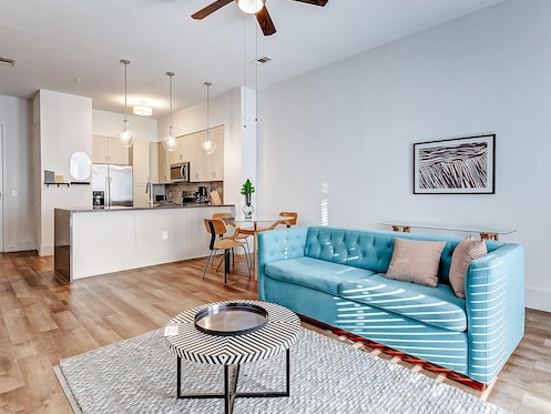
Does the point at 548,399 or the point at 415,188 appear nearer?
the point at 548,399

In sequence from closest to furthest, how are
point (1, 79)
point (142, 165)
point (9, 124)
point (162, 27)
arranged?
point (162, 27) → point (1, 79) → point (9, 124) → point (142, 165)

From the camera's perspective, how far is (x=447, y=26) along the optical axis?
3.77m

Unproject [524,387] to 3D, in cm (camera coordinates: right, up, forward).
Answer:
(148, -107, 195)

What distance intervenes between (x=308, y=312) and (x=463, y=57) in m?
3.22

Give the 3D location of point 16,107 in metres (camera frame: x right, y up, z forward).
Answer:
(-5.11, 1.96, 6.57)

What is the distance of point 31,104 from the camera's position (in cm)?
668

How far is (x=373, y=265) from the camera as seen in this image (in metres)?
3.04

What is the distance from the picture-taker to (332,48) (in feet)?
14.6

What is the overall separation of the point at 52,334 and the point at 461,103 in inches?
180

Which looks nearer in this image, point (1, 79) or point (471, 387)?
point (471, 387)

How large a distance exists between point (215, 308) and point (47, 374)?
1.21 m

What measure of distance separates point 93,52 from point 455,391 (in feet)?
17.7

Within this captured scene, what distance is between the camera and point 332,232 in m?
3.47

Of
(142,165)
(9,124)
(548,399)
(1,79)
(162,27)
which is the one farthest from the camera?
(142,165)

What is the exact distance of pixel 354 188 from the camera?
4.70 meters

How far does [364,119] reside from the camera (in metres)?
4.58

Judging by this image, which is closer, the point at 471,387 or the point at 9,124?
the point at 471,387

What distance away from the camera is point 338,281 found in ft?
8.73

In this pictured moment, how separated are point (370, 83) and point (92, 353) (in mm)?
4320

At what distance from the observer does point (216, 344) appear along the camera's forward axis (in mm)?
1571

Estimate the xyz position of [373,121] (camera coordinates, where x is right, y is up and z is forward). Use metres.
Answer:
(1.32, 1.15, 4.47)

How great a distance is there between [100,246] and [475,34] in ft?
17.4
